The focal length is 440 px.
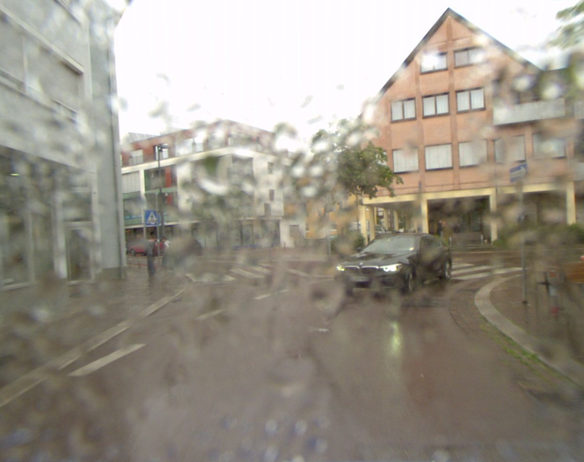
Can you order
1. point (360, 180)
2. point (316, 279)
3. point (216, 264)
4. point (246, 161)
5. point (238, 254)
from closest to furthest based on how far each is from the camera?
point (316, 279), point (360, 180), point (216, 264), point (238, 254), point (246, 161)

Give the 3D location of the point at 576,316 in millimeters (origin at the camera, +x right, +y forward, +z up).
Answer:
(3993, 6211, -1212)

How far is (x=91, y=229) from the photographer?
15867mm

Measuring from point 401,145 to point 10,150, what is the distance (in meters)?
23.9

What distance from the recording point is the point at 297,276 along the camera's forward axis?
16646 mm

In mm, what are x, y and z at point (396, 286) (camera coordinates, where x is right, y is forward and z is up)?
(2468, 10402, -1324)

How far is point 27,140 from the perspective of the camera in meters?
8.90

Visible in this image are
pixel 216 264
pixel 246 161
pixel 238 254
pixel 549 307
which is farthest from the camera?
pixel 246 161

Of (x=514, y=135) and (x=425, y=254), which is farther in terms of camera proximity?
(x=514, y=135)

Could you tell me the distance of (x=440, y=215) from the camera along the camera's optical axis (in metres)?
33.3

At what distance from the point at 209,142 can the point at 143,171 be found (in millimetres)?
8673

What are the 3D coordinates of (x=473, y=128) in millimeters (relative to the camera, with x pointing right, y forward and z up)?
(10939, 26825, 6164)

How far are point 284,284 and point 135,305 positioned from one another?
4948 mm

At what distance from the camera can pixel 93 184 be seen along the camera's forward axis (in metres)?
15.9

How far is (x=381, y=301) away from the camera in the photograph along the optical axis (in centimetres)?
1048

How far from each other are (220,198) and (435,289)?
2776 centimetres

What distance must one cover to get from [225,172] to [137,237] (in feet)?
53.4

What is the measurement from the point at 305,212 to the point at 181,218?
1462 centimetres

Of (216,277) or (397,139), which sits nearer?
(216,277)

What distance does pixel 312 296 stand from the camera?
11.6 meters

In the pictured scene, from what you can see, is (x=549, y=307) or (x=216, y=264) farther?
(x=216, y=264)

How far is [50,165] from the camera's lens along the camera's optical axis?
968 centimetres

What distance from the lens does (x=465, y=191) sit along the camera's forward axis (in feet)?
88.8
